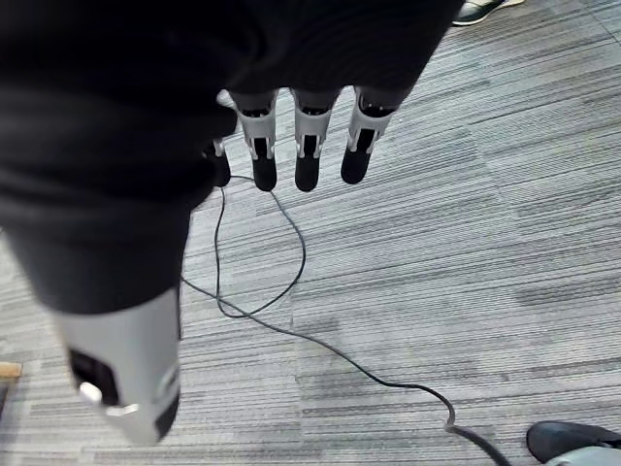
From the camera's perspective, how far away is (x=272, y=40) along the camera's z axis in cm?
6.0

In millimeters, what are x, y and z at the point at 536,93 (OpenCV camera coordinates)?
(477, -322, 623)

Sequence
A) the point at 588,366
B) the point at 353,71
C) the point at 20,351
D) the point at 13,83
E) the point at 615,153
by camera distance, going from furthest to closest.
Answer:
the point at 20,351 → the point at 615,153 → the point at 588,366 → the point at 353,71 → the point at 13,83

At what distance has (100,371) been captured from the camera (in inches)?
2.59

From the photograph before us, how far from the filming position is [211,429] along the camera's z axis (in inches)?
21.77

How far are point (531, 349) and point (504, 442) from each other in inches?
5.51

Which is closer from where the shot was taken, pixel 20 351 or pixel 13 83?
pixel 13 83

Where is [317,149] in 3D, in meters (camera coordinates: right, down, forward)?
(0.008, -0.057, 0.171)

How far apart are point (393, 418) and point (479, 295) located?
0.812 ft

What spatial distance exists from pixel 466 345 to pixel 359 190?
356 millimetres

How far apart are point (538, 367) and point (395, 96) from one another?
0.529 metres

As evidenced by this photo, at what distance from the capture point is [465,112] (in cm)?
65.1

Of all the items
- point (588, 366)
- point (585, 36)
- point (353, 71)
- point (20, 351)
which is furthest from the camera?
point (20, 351)

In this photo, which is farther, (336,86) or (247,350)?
(247,350)

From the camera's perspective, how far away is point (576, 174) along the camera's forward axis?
0.544m

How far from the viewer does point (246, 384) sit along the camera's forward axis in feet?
1.855

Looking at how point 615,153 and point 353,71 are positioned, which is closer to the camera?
point 353,71

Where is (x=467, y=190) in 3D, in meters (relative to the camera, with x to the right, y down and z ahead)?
(0.315, -0.115, 0.587)

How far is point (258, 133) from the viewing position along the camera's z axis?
0.536 ft

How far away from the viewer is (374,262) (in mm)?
587

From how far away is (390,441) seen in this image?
474 millimetres

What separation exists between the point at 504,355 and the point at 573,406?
102 mm

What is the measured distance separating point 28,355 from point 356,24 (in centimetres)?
100.6
